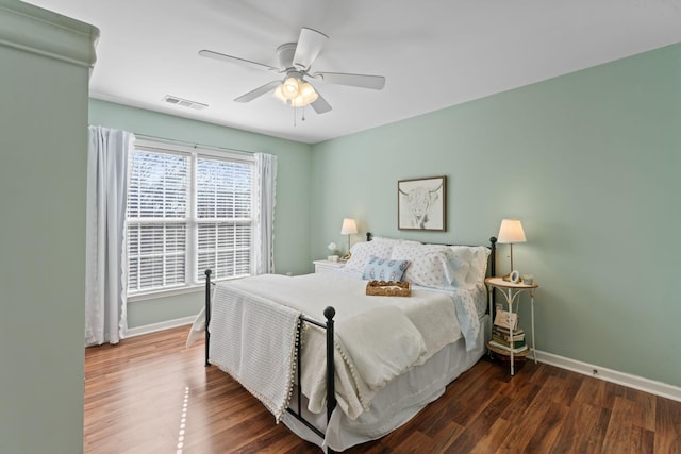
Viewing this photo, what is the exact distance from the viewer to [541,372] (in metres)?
2.81

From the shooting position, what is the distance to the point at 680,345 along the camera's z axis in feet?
7.83

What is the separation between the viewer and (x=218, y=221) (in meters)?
4.35

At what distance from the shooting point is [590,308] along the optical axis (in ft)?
9.09

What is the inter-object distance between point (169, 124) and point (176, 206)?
1.00 metres

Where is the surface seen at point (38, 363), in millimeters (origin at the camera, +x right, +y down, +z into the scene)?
(-450, 203, 475)

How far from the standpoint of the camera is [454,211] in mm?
3619

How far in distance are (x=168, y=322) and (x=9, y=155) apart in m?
4.04

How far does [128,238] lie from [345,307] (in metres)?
2.85

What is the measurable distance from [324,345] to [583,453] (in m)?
1.64

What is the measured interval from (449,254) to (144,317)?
352 centimetres

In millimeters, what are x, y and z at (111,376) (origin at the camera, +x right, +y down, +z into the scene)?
(-1955, 1279, 2717)

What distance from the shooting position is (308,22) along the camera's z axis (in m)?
2.12

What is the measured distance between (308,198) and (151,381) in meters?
3.41

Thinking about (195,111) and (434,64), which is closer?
(434,64)

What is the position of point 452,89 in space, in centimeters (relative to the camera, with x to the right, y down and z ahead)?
(112, -137, 318)

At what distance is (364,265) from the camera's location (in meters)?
3.63

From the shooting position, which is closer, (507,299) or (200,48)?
(200,48)

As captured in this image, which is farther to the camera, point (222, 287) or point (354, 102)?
point (354, 102)

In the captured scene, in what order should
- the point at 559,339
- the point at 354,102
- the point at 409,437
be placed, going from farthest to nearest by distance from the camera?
the point at 354,102 > the point at 559,339 > the point at 409,437

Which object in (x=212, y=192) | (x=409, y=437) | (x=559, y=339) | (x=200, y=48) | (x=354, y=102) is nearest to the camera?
(x=409, y=437)

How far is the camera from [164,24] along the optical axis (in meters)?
2.15

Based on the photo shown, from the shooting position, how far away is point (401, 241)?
3742 mm
